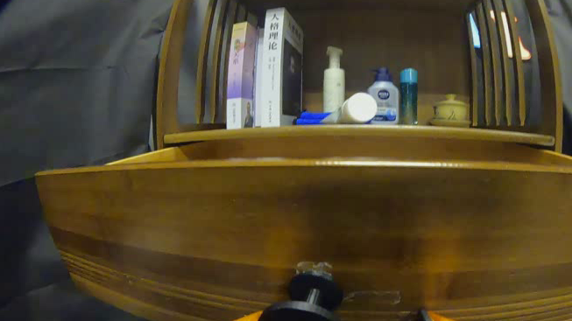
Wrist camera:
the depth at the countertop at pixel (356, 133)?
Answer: Approximately 30 centimetres.
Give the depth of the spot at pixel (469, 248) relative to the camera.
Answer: Approximately 10 centimetres.
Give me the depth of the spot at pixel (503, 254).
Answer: Approximately 10 centimetres.
